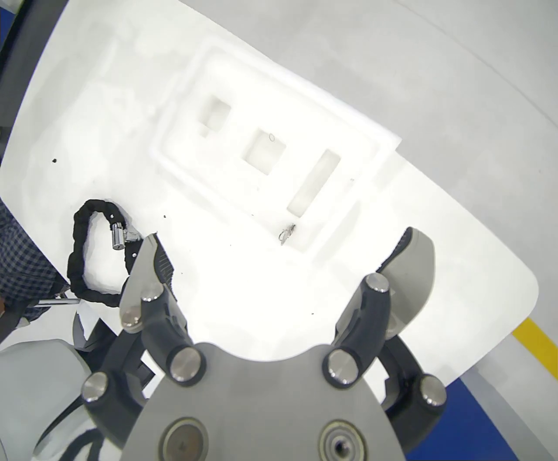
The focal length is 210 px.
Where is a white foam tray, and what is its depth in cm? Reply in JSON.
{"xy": [349, 114], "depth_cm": 24.9}
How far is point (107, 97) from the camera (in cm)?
36.9
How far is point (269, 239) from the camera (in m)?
0.333
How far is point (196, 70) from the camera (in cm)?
28.9
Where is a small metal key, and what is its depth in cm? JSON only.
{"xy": [287, 232], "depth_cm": 28.9}
